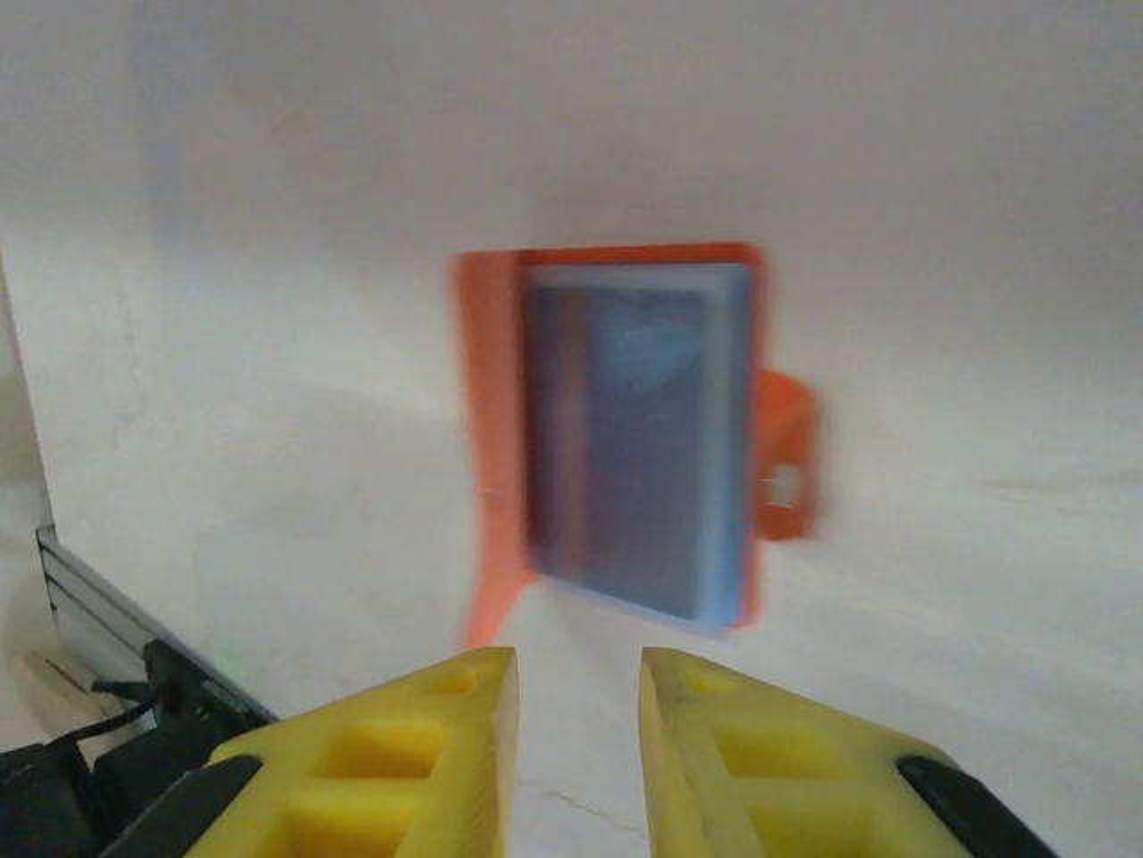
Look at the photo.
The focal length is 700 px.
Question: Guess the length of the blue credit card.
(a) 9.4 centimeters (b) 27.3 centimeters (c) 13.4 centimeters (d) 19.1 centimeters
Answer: a

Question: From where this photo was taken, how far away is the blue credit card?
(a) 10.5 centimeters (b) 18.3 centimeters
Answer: b

